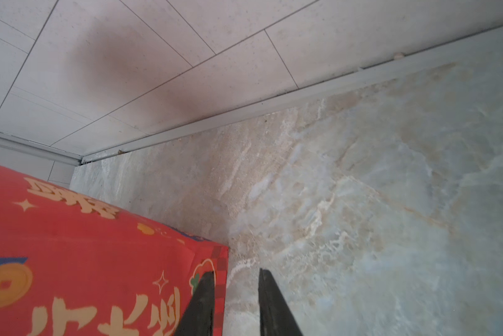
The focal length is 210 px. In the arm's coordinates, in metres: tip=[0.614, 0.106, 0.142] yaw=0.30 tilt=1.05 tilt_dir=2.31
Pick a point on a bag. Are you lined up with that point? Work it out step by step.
Bag: pixel (60, 254)
Spot straight below the gripper: (314, 275)
Error right in the image ~ -0.100 m
Error up in the image ~ 0.014 m
Image right, in the arm's axes = (cos(yaw), sin(yaw)) = (cos(0.30), sin(0.30)) = (0.955, 0.296)
Image up, in the arm's axes = (-sin(yaw), cos(yaw)) = (-0.296, 0.955)
Move = error right * image right + error up * image up = -0.100 * (0.955, 0.296) + 0.014 * (-0.296, 0.955) = (-0.100, -0.016) m
Goal = tip + move = (0.614, 0.106) + (-0.100, -0.016) = (0.514, 0.090) m
Distance to move = sqrt((-0.100)**2 + (-0.016)**2) = 0.101 m
Lined up (within 0.02 m)? 0.101 >= 0.02, so no
